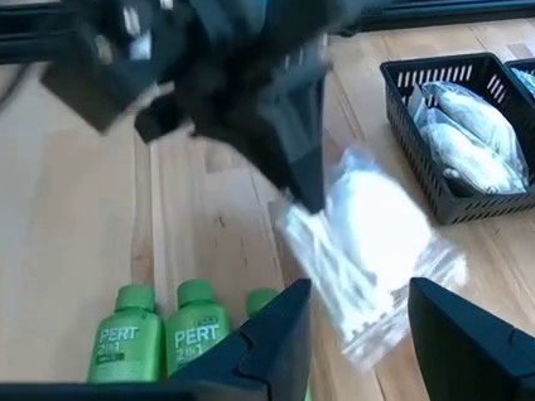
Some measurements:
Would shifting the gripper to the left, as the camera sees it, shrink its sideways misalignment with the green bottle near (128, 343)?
yes
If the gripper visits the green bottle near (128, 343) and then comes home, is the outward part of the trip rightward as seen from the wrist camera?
no
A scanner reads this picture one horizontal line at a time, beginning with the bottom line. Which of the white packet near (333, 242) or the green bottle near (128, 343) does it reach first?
the green bottle
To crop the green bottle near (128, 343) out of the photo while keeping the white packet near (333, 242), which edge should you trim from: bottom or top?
bottom
